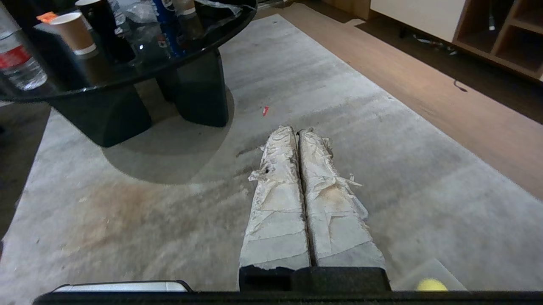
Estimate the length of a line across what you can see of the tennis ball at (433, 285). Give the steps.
Actual size ≈ 5.5 cm
Edge pixels: (418, 285), (444, 285)
Size in the image = 444 - 418 = 26 px
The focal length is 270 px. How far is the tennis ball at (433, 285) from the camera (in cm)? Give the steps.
Depth = focal length * actual size / size in the image = 270 * 5.5 / 26 = 57.1 cm
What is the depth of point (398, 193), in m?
0.841
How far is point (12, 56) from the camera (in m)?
0.630
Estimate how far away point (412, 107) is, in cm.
112.5
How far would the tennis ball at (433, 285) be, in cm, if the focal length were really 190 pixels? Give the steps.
Depth = focal length * actual size / size in the image = 190 * 5.5 / 26 = 40.2 cm
